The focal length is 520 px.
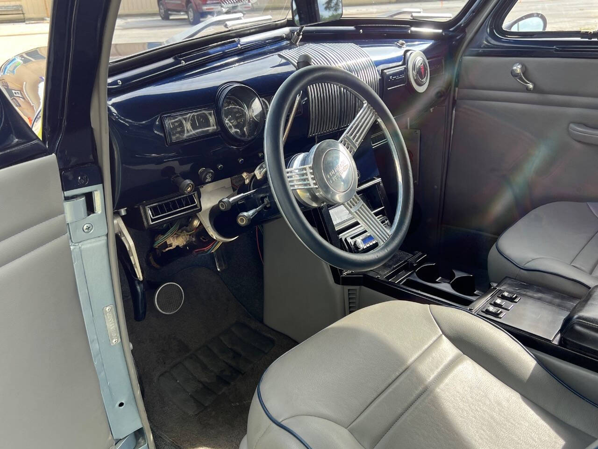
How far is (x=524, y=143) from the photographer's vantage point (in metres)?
2.21

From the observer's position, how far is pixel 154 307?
207cm

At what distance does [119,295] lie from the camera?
1108 millimetres

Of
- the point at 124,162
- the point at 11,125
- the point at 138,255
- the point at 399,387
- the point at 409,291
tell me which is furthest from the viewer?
the point at 138,255

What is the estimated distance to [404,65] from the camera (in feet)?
6.66

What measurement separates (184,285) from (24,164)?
1373 millimetres

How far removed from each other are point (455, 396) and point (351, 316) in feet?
1.01

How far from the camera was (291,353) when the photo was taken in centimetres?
114

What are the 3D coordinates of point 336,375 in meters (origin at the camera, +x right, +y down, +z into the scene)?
(0.08, 0.31, 1.06)

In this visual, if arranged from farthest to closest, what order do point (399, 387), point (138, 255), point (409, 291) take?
point (138, 255) → point (409, 291) → point (399, 387)

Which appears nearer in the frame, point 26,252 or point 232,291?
point 26,252

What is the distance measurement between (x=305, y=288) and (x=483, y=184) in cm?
102

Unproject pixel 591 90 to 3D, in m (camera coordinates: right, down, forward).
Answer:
(1.12, -0.51, 2.01)

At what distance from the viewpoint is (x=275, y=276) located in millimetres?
2018

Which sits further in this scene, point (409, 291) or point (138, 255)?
point (138, 255)

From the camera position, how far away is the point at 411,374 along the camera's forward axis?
3.48 ft

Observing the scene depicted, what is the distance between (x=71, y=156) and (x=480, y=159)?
1.86m

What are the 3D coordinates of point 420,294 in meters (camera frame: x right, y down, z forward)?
(0.36, 0.21, 1.56)

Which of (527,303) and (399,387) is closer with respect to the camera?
(399,387)

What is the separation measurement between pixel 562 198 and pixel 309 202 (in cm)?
138

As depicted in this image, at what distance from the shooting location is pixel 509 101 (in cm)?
221

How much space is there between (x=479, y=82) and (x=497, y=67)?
0.33ft

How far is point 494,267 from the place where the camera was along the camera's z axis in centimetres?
172
